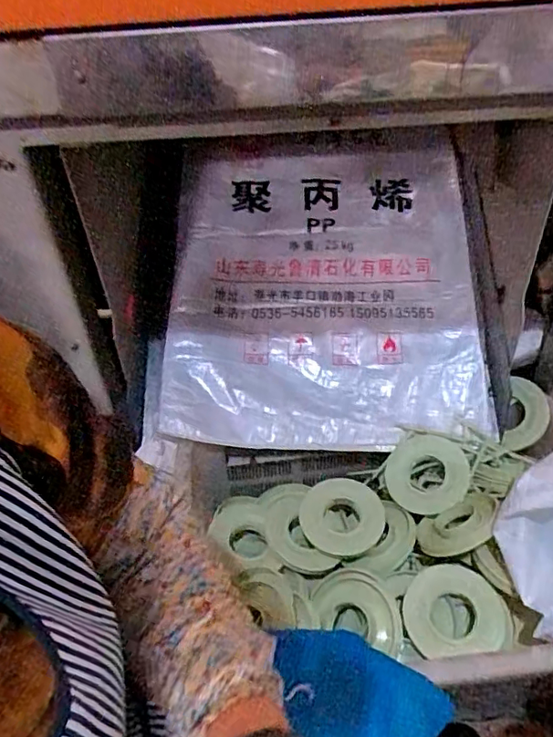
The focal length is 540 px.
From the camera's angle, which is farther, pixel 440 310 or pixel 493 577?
pixel 440 310

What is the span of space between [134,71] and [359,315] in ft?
1.88

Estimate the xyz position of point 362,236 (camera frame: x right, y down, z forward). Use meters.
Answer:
(0.165, -0.252, 1.026)

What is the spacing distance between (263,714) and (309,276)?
0.81 meters

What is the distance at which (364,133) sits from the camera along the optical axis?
105.7 cm

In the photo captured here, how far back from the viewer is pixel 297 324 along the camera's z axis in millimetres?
987

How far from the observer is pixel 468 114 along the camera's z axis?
588 millimetres

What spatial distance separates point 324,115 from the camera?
604 millimetres

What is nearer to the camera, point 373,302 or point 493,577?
point 493,577

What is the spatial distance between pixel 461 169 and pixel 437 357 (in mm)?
348

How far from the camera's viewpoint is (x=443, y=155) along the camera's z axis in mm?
988

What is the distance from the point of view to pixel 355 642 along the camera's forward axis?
526mm

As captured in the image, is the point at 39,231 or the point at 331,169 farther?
the point at 331,169

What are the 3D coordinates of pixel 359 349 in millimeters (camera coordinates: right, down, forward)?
(151, -34, 968)

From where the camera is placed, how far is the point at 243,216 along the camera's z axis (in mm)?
1044

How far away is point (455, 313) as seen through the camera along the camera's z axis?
0.97m

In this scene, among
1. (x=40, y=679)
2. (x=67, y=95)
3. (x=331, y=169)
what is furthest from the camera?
(x=331, y=169)

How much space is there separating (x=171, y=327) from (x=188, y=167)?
1.053ft

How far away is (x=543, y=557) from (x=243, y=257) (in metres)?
0.69

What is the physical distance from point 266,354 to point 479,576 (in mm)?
489

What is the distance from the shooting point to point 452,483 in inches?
34.06

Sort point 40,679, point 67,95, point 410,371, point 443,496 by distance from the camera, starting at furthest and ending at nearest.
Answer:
point 410,371, point 443,496, point 67,95, point 40,679

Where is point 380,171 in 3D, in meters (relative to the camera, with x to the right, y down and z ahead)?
(0.205, -0.388, 1.053)
